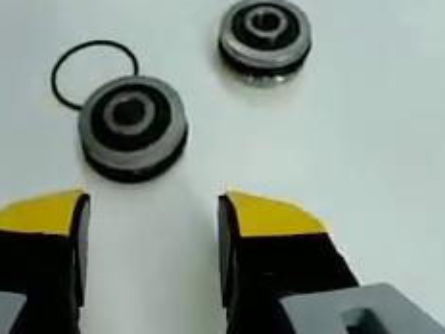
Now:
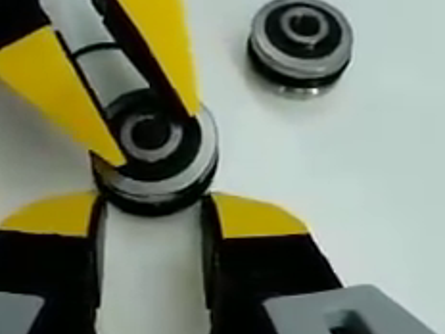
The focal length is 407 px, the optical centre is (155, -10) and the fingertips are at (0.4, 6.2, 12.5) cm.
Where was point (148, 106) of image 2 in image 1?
[127, 90]
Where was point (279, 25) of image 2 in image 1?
[243, 23]
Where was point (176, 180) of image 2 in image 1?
[151, 151]
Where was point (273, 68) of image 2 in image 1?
[238, 59]
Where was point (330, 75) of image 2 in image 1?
[292, 64]
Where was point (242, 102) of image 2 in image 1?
[212, 89]
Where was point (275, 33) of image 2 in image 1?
[240, 29]
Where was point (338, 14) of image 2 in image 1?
[297, 11]
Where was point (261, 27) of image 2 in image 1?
[228, 25]
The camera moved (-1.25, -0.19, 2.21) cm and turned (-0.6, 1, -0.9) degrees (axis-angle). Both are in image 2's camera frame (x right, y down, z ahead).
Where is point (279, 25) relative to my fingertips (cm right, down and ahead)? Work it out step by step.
Match in image 1: (243, 23)
Lens distortion: small
With the camera's turn undone = (243, 23) rotated by (0.6, -1, 0.9) degrees = (235, 20)
Shift in x = 235 - 279 = -44 px
Pixels from centre = 235 - 155 = 80 px
Depth = (focal length × move right - pixels from centre × move ahead) / shift = (407 × (-1.25) - 80 × 2.21) / (-44) = (-508.75 - 176.8) / (-44) = -685.55 / (-44) = 15.6 cm
Right of the camera ≈ 4.9 cm
Down from the camera ≈ 1.4 cm
Offset = (right, down, depth) - fingertips = (4.9, 1.4, 15.6) - (0.4, 6.2, 12.5) = (4.5, -4.8, 3.1) cm
Between the fingers? no
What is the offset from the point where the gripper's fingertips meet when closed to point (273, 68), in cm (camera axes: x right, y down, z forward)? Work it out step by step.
Match in image 1: (238, 59)
Lens distortion: small
With the camera's turn undone = (238, 59) rotated by (0.6, -1, 0.9) degrees = (229, 56)
Shift in x = 229 - 273 = -44 px
Pixels from centre = 229 - 155 = 74 px
Depth = (focal length × move right - pixels from centre × move ahead) / shift = (407 × (-1.25) - 74 × 2.21) / (-44) = (-508.75 - 163.54) / (-44) = -672.29 / (-44) = 15.3 cm
Right of the camera ≈ 4.6 cm
Down from the camera ≈ 3.0 cm
Offset = (right, down, depth) - fingertips = (4.6, 3.0, 15.3) - (0.4, 6.2, 12.5) = (4.2, -3.2, 2.8) cm
Between the fingers? no
